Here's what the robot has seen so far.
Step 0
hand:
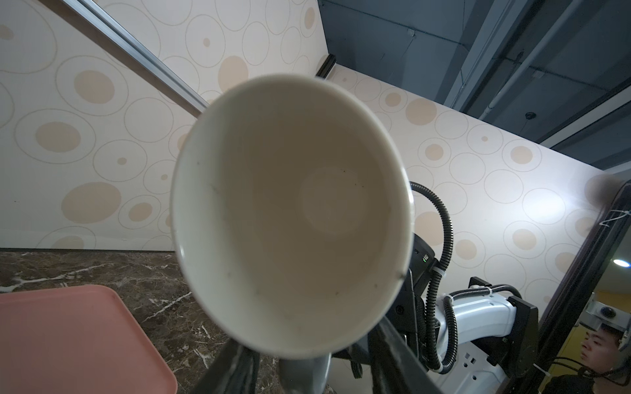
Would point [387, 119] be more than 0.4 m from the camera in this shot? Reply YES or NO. YES
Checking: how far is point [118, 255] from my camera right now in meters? 0.56 m
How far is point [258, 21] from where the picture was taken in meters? 0.61 m
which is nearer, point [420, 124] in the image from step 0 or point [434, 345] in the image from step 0 point [434, 345] in the image from step 0
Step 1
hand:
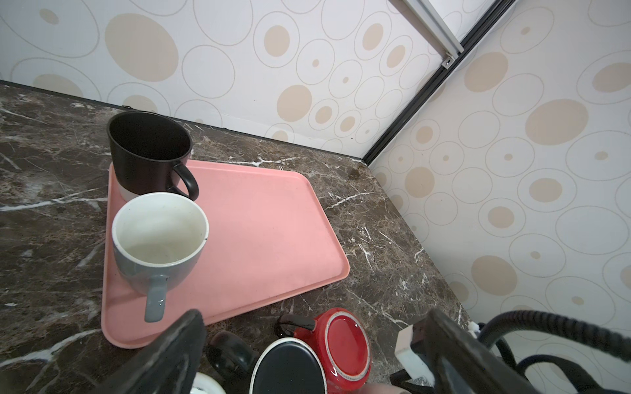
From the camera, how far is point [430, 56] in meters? 0.68 m
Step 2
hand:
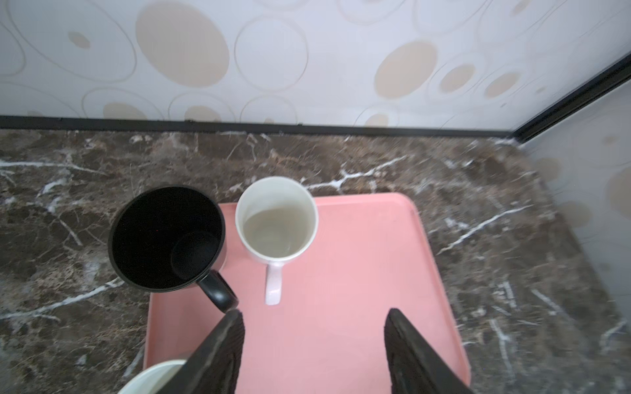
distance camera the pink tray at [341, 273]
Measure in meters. 0.31 m
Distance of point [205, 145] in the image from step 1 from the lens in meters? 0.47 m
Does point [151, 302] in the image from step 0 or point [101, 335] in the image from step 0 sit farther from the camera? point [151, 302] in the image from step 0
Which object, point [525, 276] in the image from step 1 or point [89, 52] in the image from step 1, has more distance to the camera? point [525, 276] in the image from step 1
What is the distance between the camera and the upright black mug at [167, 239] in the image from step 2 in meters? 0.25 m
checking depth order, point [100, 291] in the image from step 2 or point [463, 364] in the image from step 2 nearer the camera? point [100, 291] in the image from step 2
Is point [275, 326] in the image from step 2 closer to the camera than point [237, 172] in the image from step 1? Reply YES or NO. YES
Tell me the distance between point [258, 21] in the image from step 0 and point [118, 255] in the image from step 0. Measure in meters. 0.69 m
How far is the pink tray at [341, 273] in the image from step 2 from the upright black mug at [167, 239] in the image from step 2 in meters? 0.22 m
